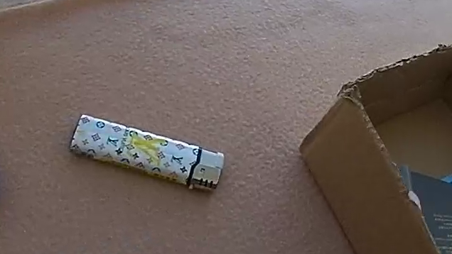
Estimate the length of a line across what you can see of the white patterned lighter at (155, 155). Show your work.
True span ~ 8.2 cm
Edges: (73, 132), (221, 174)
Span in the image = sqrt((221 - 73)**2 + (174 - 132)**2) = 154 px
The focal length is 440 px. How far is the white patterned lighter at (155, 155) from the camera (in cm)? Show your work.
Distance from the camera = focal length * true span / span in the image = 440 * 8.2 / 154 = 23.4 cm
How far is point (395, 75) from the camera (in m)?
0.229
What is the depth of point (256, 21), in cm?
30.7
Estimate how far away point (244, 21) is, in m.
0.305
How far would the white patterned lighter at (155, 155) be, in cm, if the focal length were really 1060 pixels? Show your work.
Distance from the camera = focal length * true span / span in the image = 1060 * 8.2 / 154 = 56.4 cm
